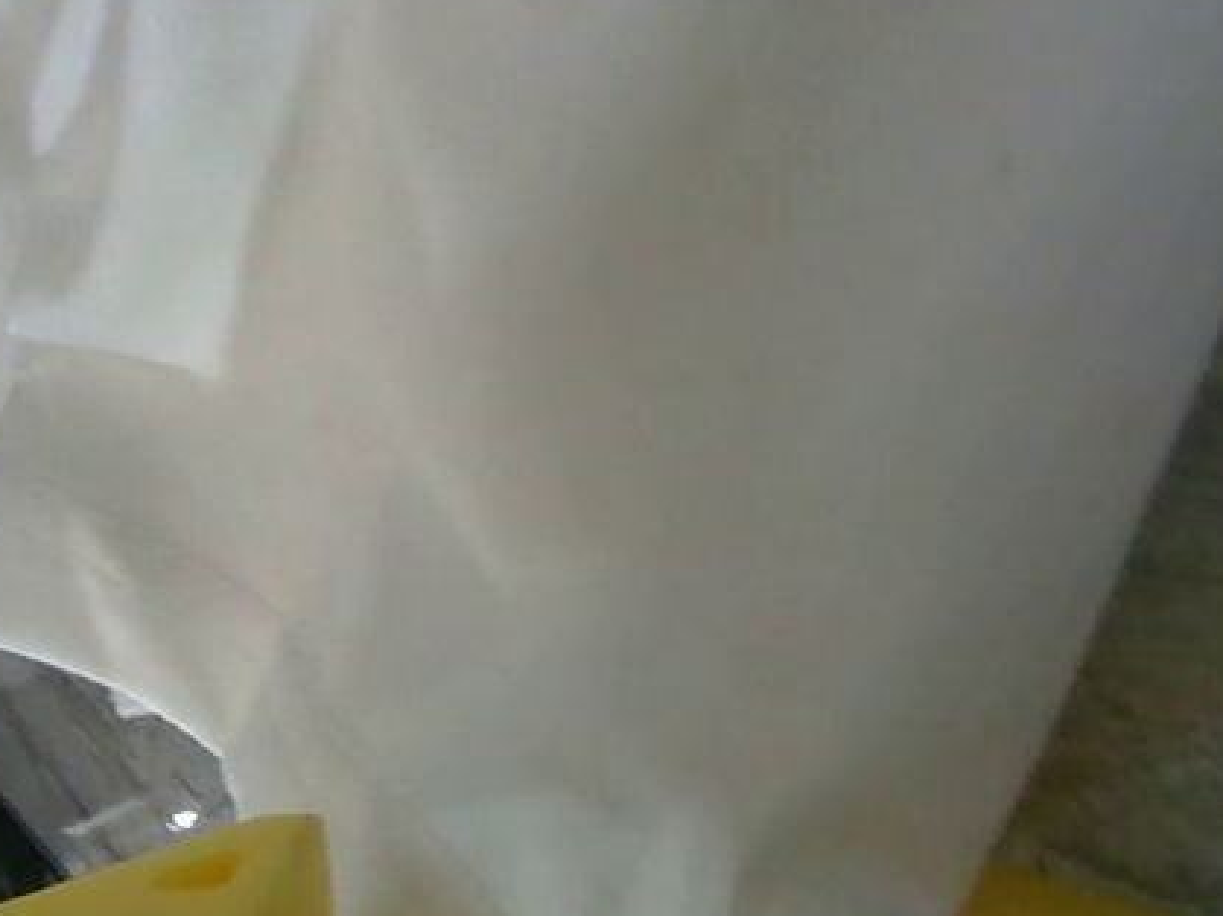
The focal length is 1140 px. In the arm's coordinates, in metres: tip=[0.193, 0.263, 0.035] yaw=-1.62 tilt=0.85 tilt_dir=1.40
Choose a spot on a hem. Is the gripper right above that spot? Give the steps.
Hem: pixel (103, 657)
Going straight down, the gripper lands at: (584, 829)
Gap right in the picture ≈ -0.072 m
Gap up in the picture ≈ -0.010 m, ignoring height (the point only appears above the landing spot because of the viewpoint)
Picture right, in the arm's axes = (cos(yaw), sin(yaw)) = (cos(-1.62), sin(-1.62)) = (-0.049, -0.999)
Picture up, in the arm's axes = (-sin(yaw), cos(yaw)) = (0.999, -0.049)
Move = gap right × picture right + gap up × picture up = -0.072 × (-0.049, -0.999) + (-0.010) × (0.999, -0.049) = (-0.006, 0.072) m
Target = tip + move = (0.193, 0.263) + (-0.006, 0.072) = (0.187, 0.335) m
Length of the move = √((-0.006)² + 0.072²) = 0.072 m
Lined up (within 0.02 m)? 0.072 ≥ 0.02, so no
